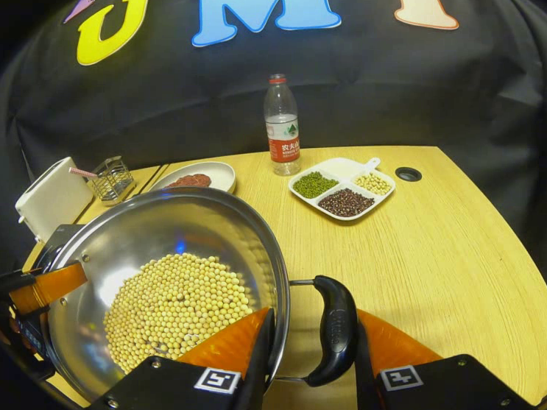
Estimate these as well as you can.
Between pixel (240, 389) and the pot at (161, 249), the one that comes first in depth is pixel (240, 389).
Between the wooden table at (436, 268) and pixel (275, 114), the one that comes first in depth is the wooden table at (436, 268).
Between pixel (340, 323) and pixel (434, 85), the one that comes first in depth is pixel (340, 323).
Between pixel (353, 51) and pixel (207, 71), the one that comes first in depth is pixel (353, 51).
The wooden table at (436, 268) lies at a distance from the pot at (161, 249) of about 32.7 cm.
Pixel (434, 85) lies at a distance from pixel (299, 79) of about 30.6 cm.
